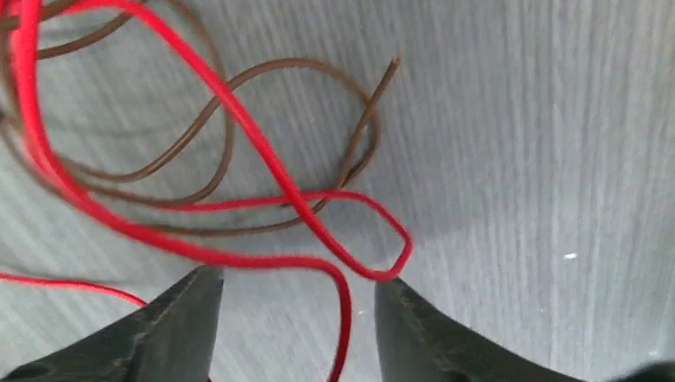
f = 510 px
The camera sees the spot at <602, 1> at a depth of 5.0 in.
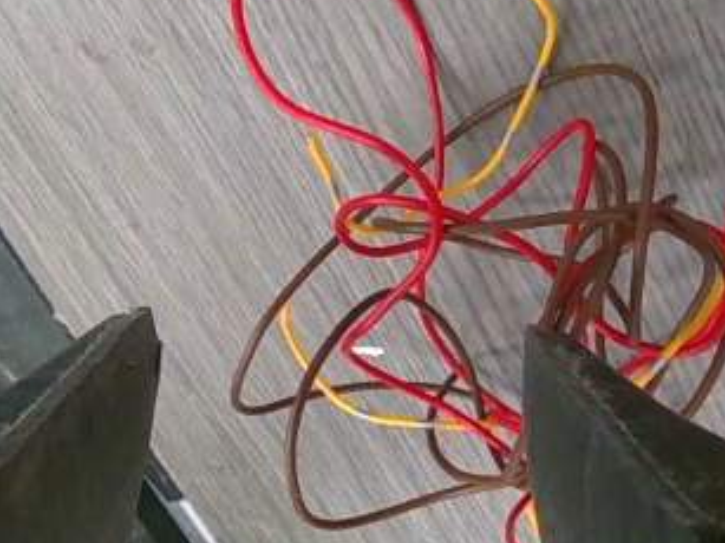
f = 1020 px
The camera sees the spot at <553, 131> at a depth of 7.5 in.
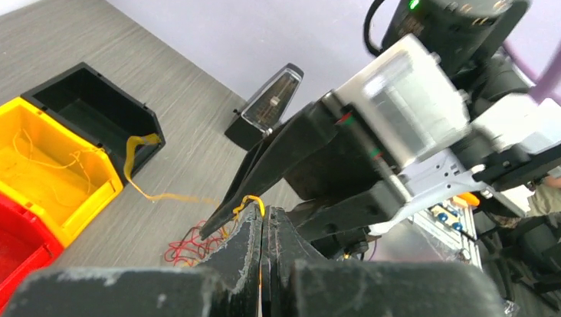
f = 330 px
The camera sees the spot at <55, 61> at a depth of 23.6 in.
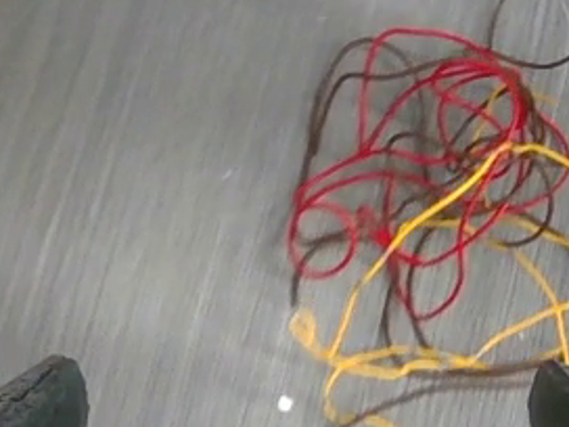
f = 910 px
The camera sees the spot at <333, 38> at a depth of 13.4 in.
